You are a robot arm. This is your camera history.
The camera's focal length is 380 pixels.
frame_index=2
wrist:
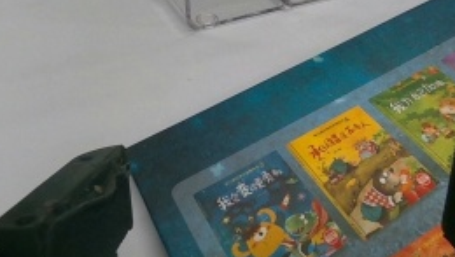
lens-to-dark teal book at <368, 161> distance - 16.1 cm
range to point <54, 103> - 21.0 cm
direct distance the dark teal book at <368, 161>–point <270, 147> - 4.3 cm
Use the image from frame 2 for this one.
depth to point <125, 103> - 21.2 cm
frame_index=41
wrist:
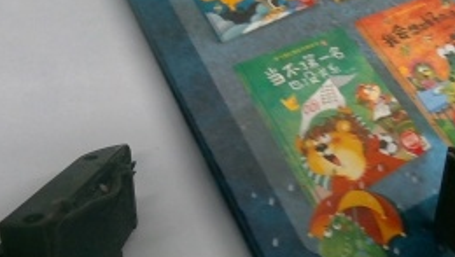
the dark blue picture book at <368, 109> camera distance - 12.0 cm
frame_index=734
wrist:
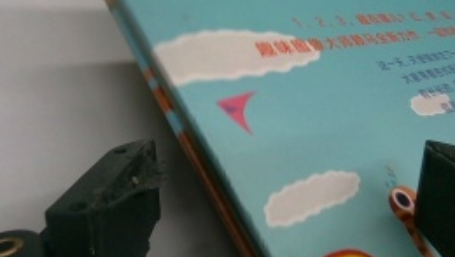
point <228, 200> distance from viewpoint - 8.5 cm
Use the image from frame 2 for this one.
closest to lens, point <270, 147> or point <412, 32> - point <270, 147>
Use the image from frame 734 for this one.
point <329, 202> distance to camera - 8.6 cm
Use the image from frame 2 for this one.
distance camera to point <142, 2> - 28.8 cm
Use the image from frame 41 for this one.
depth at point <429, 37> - 13.4 cm
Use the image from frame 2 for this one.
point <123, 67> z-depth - 23.4 cm
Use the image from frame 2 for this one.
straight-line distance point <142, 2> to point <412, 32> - 18.8 cm
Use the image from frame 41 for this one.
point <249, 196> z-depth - 10.6 cm
